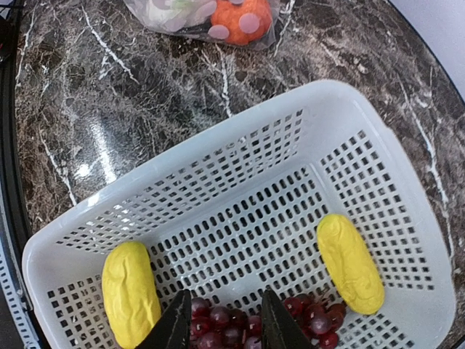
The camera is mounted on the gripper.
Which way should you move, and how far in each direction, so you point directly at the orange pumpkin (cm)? 1.8 centimeters to the right, 13.9 centimeters up.
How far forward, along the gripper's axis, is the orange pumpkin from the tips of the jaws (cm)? 25.4 centimeters.
